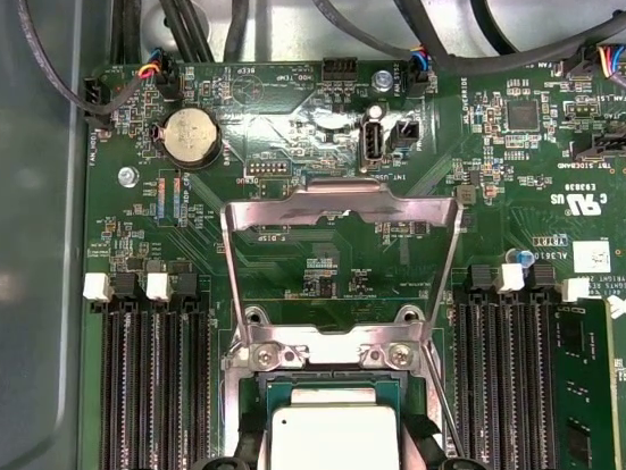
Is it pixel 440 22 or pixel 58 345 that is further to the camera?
pixel 440 22

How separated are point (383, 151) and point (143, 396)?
11.9 centimetres

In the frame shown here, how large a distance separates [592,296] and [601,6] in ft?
0.400

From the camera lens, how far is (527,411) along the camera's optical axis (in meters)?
0.155

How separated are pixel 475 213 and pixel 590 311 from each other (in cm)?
4.9

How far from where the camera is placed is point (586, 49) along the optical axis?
160 mm

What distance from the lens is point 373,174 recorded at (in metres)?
0.166

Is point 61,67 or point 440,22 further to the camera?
point 440,22

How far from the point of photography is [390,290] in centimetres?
16.2

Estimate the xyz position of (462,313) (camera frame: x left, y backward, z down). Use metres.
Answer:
(-0.053, -0.159, 0.028)

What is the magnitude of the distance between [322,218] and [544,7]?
13.1 centimetres

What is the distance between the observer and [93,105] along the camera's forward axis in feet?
0.491

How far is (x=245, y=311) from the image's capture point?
158 millimetres

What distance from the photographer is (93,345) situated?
0.513 ft

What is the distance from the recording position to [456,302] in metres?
0.160

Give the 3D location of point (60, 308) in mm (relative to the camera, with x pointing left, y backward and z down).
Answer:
(87, -151, 25)
